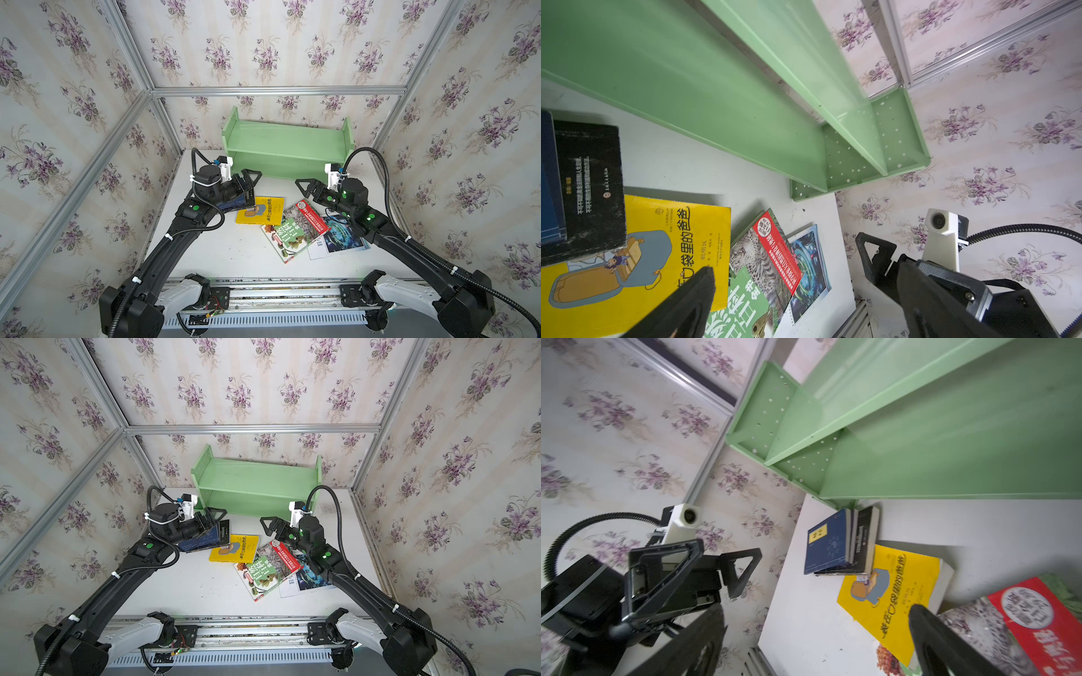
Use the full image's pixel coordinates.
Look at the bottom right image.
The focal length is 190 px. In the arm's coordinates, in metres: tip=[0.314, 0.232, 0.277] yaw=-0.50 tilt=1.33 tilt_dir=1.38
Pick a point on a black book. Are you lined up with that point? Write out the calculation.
Black book: pixel (866, 537)
Spot straight below the gripper: (985, 652)
Error right in the image ≈ -0.127 m
Error up in the image ≈ 0.206 m
Image right, in the arm's axes = (cos(yaw), sin(yaw)) = (cos(-0.50), sin(-0.50)) = (0.878, -0.479)
Image up, in the arm's axes = (-sin(yaw), cos(yaw)) = (0.479, 0.878)
Move = error right × image right + error up × image up = -0.127 × (0.878, -0.479) + 0.206 × (0.479, 0.878) = (-0.013, 0.242) m
Goal = tip + move = (0.314, 0.232) + (-0.013, 0.242) = (0.301, 0.474) m
Distance to move = √((-0.013)² + 0.242²) = 0.242 m
Lined up (within 0.02 m)? 0.242 ≥ 0.02, so no
